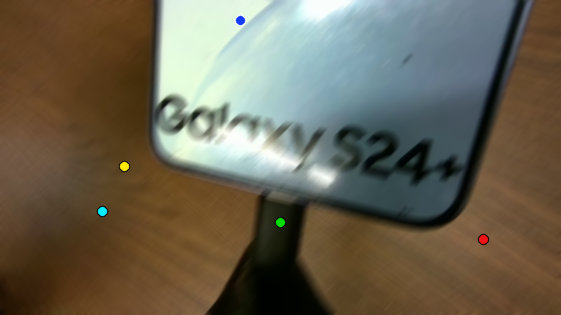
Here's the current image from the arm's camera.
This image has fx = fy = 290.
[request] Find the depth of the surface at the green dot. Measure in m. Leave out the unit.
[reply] 0.071
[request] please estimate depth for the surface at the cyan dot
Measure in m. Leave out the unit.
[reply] 0.291
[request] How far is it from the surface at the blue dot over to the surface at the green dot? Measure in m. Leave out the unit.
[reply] 0.048
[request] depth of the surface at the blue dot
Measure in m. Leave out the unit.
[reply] 0.061
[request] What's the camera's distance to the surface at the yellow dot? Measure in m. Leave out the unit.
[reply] 0.295
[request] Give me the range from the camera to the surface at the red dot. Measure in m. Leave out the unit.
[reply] 0.192
